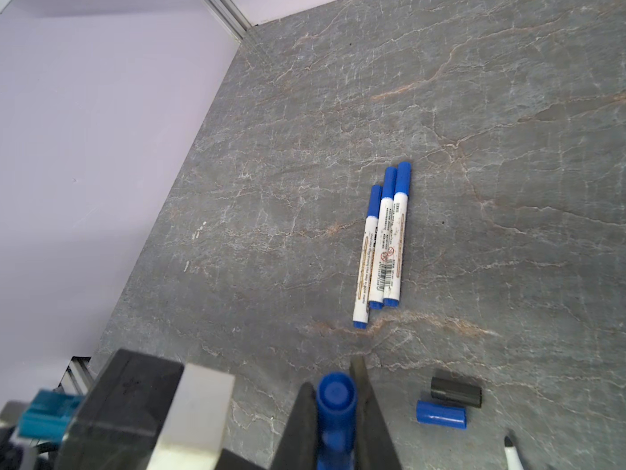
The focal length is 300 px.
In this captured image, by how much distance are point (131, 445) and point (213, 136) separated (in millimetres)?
554

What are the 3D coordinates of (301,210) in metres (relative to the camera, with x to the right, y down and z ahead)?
(-0.013, -0.029, 0.379)

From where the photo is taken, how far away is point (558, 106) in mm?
241

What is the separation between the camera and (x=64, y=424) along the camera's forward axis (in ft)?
0.341

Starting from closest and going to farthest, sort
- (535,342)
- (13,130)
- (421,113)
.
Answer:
(535,342) → (421,113) → (13,130)

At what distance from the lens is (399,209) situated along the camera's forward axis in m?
0.284

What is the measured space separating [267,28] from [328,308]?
55.3 cm

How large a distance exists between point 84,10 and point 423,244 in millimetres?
636

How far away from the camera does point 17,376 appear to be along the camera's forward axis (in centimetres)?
54.9

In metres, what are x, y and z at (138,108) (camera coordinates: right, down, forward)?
(-0.323, -0.222, 0.578)

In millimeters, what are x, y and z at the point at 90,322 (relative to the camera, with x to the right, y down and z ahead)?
(-413, 152, 595)

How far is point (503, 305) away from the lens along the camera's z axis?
0.221 m

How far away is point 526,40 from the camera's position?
275mm

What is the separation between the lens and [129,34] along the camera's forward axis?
0.552 metres

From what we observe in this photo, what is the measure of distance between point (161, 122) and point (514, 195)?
617 mm

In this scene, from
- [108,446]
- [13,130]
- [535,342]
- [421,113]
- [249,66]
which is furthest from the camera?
[249,66]

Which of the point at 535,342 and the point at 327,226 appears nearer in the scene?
the point at 535,342

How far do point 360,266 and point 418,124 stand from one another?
0.524 feet

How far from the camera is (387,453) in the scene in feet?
0.208

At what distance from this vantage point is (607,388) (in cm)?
17.6

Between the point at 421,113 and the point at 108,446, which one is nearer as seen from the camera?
the point at 108,446

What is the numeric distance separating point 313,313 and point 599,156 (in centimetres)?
27.7

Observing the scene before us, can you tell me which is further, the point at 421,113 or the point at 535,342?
the point at 421,113
